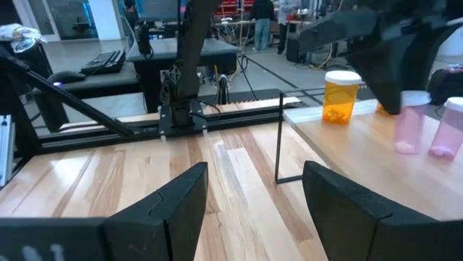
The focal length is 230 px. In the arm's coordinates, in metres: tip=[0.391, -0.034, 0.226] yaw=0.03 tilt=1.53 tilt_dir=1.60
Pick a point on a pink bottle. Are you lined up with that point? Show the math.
Pink bottle: at (415, 98)
Where the gripper would land, going straight down: below the image
Offset right in the image ≈ 0.155 m
Offset up in the image ≈ 0.114 m
Image right, in the arm's axes = (cos(yaw), sin(yaw)) = (cos(0.03), sin(0.03)) = (1.000, 0.030)
Image up, in the arm's axes = (-sin(yaw), cos(yaw)) = (-0.030, 1.000)
Move = offset right × image right + offset up × image up = 0.155 × (1.000, 0.030) + 0.114 × (-0.030, 1.000) = (0.152, 0.119) m
Target = tip + move = (0.391, -0.034) + (0.152, 0.119) = (0.543, 0.085) m
Length of the move = √(0.152² + 0.119²) = 0.193 m
Lined up (within 0.02 m)? 0.193 ≥ 0.02, so no
